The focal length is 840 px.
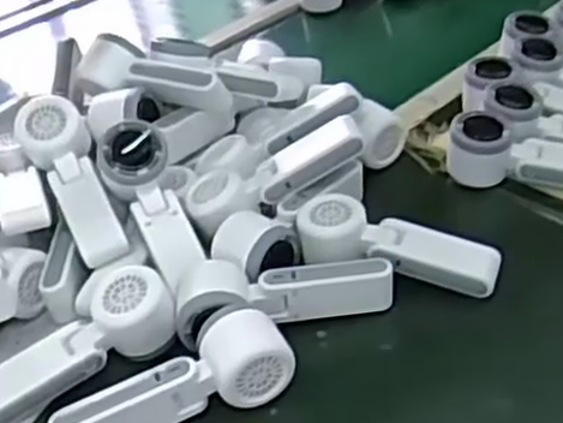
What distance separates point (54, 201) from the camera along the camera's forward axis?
0.734 meters

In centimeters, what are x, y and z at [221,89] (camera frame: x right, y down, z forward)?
(-5.5, -11.3, 77.9)

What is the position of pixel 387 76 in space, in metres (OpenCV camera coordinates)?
(0.152, -0.194, 1.196)

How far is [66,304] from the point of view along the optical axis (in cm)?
69.5

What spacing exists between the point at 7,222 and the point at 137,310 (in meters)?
0.165

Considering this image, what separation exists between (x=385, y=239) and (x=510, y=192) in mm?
151

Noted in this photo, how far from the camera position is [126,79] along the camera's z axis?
80.5 cm

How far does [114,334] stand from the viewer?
0.637m

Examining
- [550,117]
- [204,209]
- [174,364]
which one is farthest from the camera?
[550,117]

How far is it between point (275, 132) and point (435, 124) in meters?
0.185

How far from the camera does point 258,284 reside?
65.4 cm

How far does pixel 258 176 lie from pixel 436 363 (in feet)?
0.742

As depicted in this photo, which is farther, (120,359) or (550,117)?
(550,117)

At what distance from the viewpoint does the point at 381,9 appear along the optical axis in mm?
1173

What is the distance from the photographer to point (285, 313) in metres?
0.657

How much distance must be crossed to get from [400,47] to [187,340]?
68.6 centimetres

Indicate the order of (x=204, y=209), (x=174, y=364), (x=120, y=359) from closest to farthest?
(x=174, y=364) < (x=120, y=359) < (x=204, y=209)

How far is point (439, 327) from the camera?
0.649m

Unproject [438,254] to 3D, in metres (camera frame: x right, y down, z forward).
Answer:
(0.128, 0.035, 0.678)

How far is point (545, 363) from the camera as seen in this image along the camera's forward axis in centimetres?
59.0

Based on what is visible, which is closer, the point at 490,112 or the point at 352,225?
the point at 352,225

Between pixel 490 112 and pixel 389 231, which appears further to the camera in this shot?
pixel 490 112

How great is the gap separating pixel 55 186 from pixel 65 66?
0.622 feet
